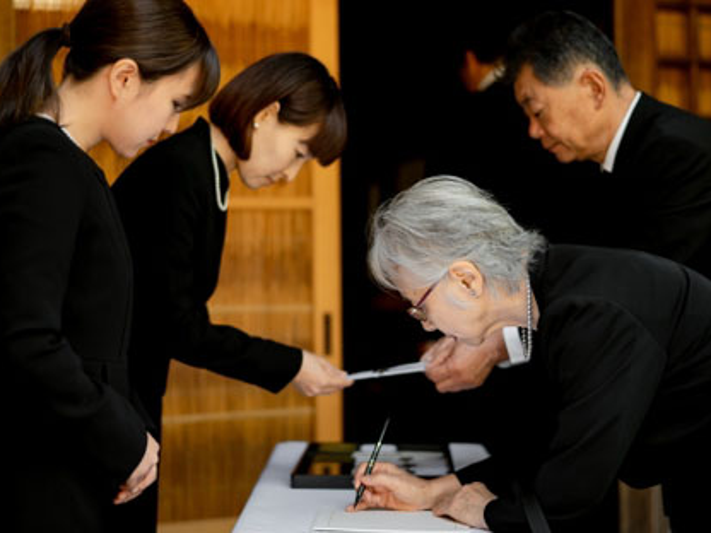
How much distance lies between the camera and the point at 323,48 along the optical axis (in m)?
3.49

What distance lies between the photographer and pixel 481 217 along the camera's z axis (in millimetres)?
1421

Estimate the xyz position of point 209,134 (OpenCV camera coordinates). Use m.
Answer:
(-0.32, -0.29, 2.05)

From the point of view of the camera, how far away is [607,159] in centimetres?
234

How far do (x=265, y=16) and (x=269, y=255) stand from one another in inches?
35.4

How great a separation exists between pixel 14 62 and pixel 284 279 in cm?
218

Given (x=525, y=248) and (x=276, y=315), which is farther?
(x=276, y=315)

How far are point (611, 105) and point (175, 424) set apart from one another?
1.98 m

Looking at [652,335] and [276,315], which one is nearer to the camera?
[652,335]

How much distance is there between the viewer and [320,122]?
213 centimetres

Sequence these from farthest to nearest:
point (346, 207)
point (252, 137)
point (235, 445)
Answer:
point (346, 207), point (235, 445), point (252, 137)

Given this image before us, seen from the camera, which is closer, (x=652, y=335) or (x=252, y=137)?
(x=652, y=335)

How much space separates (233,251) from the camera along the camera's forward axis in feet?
11.4

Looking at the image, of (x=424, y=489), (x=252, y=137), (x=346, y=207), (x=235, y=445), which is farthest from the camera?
(x=346, y=207)

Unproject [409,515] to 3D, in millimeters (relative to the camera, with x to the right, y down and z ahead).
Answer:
(87, 403, 1488)

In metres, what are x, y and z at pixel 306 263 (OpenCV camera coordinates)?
(-0.19, -0.01, 3.55)

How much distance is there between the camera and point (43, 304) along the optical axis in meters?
1.21

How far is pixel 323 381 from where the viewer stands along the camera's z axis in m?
2.09

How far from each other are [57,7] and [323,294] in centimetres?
140

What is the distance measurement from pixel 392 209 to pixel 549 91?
1049 millimetres

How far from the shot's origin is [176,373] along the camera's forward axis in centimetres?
342

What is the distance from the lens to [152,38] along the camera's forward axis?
4.78ft

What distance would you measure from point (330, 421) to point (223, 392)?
43 cm
